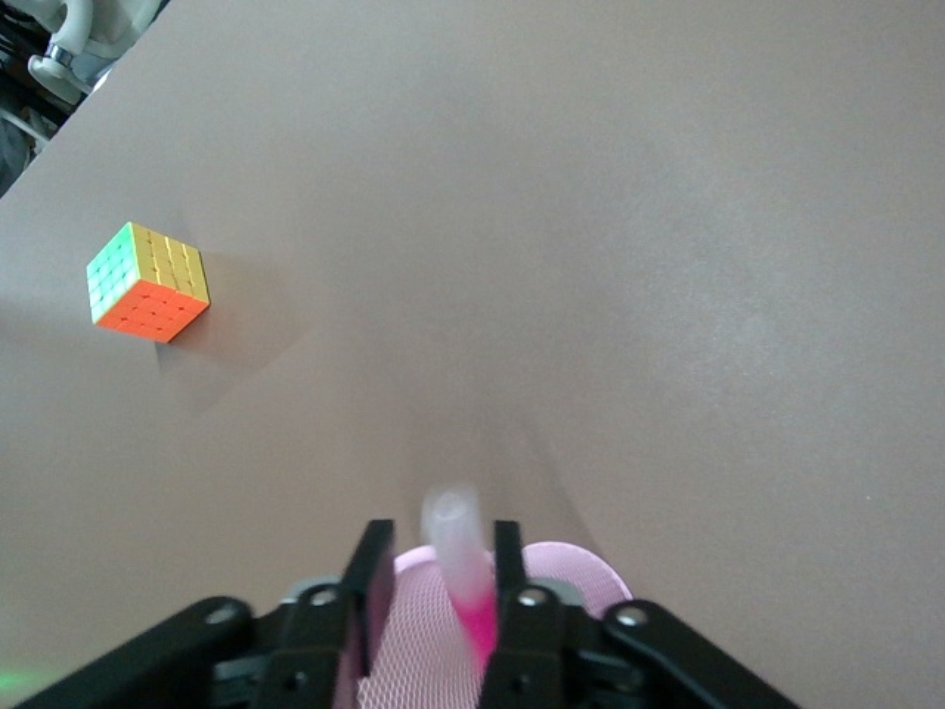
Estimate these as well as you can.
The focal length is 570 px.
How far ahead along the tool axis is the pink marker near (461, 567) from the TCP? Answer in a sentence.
The approach depth from the fingertips to the pink marker near (461, 567) is about 0.8 in.
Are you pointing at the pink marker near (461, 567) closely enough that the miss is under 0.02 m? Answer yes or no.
Yes
